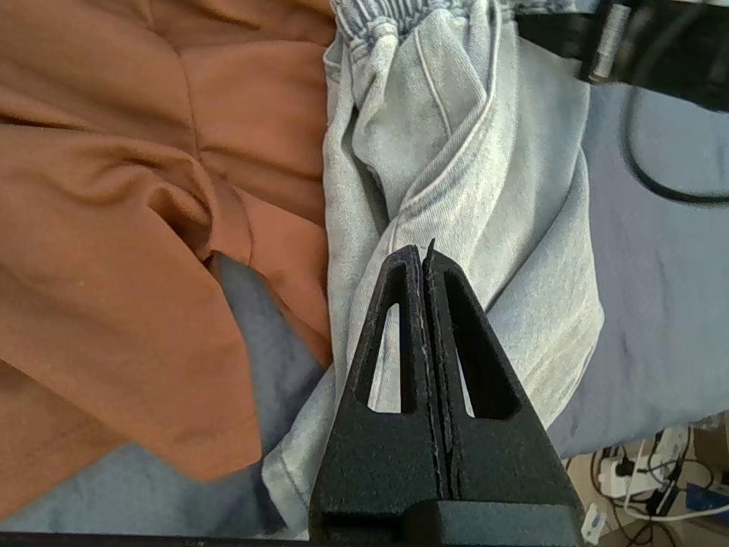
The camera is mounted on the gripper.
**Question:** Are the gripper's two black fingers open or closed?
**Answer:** The two fingers are closed, with their tips together.

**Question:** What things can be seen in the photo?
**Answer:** A brown garment, a light blue garment, a grey-blue cloth surface, a black gripper, cables and a power strip

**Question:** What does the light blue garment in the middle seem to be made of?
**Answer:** Denim fabric

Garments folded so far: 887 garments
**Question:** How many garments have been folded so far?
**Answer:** So far, 887 garments have been folded.

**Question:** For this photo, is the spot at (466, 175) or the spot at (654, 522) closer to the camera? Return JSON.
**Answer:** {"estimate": "spot at (466, 175)"}

